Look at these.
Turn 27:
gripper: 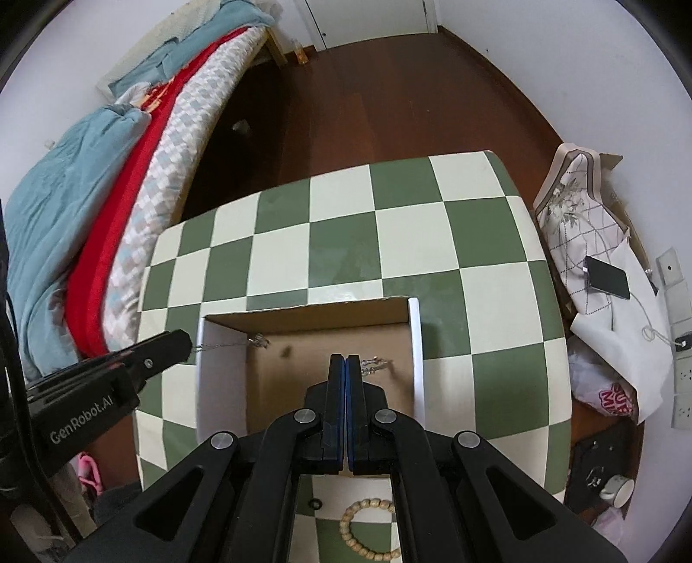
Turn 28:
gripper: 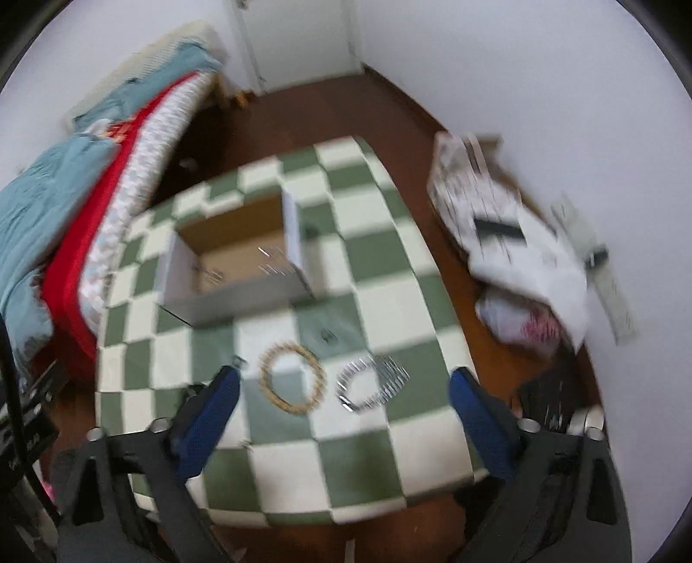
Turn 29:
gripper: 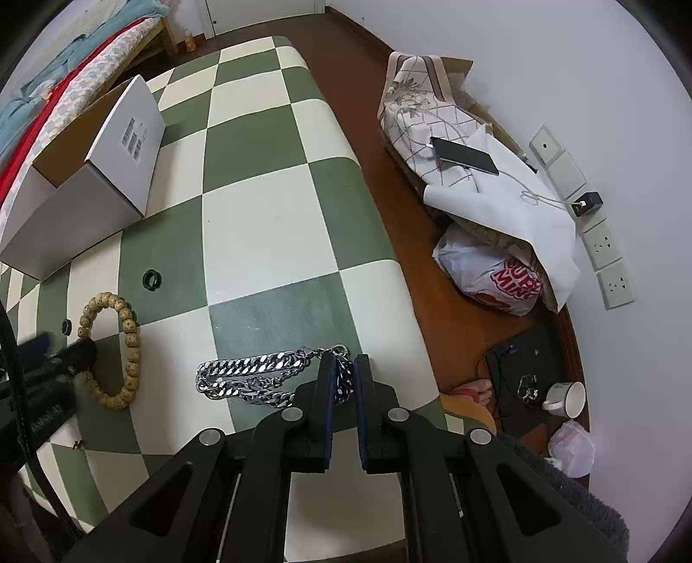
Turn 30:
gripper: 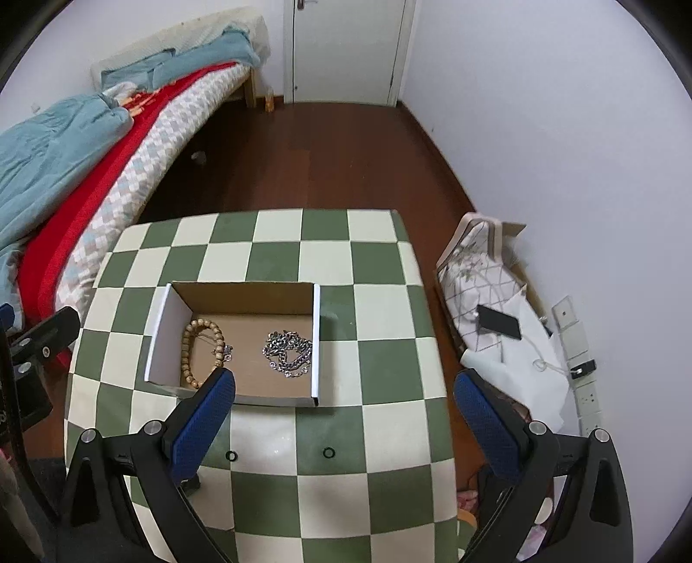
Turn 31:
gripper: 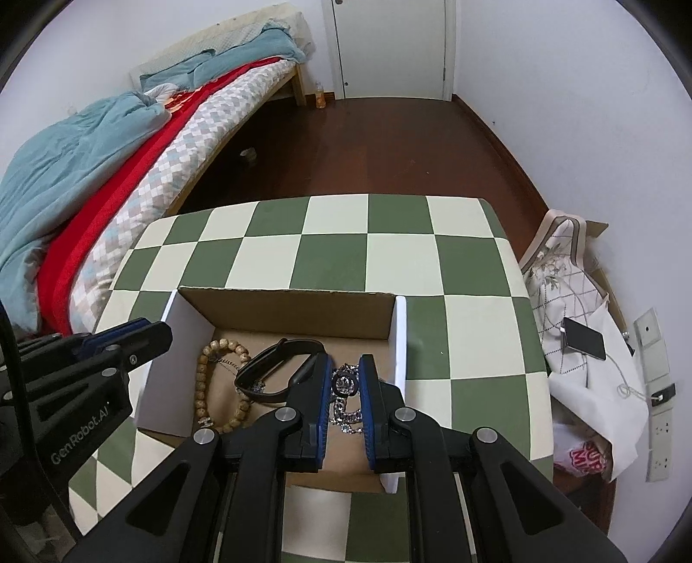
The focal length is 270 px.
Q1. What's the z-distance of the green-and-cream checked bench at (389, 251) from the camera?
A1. about 27.5 centimetres

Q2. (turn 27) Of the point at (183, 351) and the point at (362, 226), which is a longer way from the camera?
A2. the point at (362, 226)

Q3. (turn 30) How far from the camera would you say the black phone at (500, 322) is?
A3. about 62.4 centimetres

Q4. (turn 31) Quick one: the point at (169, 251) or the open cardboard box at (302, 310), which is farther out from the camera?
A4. the point at (169, 251)

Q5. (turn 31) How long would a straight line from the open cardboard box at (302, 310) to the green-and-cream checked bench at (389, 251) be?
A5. about 12.6 centimetres

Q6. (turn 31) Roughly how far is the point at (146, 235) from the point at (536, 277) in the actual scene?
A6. about 78.5 centimetres

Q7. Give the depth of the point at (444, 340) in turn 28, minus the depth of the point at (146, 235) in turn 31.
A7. -7.4 centimetres

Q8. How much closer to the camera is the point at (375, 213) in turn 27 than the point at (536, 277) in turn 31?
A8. 21.7 centimetres

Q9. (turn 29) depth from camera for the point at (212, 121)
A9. about 17.6 centimetres

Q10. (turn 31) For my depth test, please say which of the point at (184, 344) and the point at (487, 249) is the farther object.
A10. the point at (487, 249)

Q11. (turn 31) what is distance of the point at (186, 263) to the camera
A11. about 30.0 centimetres

